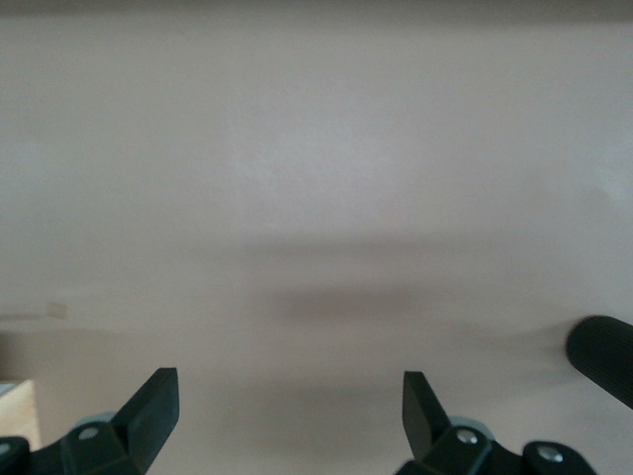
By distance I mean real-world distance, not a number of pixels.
distance from the spot at pixel (x=385, y=193) to the spot at pixel (x=424, y=229): 3.0 inches
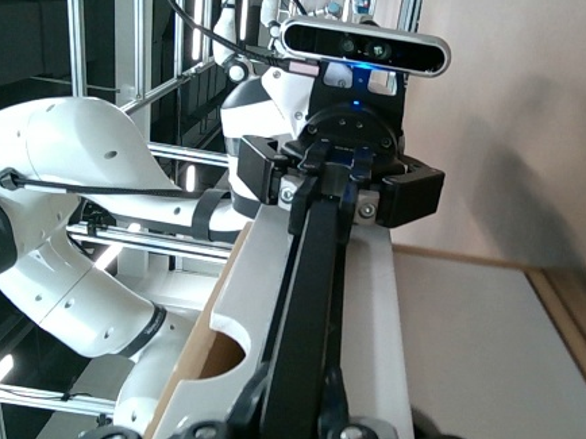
distance from the spot at pixel (x=320, y=369) to the spot at pixel (x=324, y=139): 7.1 inches
